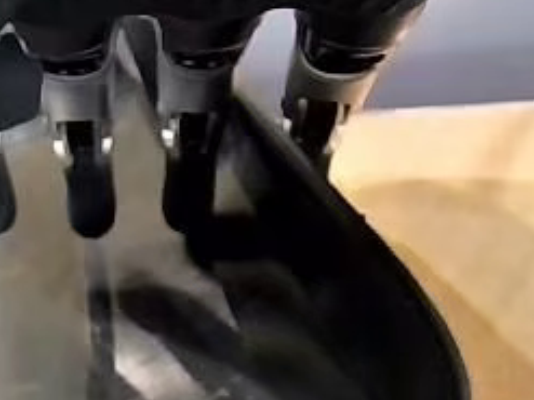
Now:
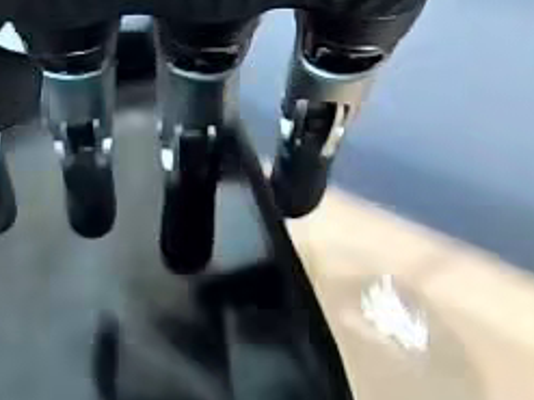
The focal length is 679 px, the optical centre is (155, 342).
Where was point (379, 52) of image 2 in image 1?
on the gripper
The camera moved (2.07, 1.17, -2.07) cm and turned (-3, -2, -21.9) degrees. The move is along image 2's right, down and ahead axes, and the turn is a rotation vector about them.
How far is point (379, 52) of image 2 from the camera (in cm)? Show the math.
Same point in image 1: it moves with the camera, so can't triangulate
Estimated depth ≈ 11.0 cm
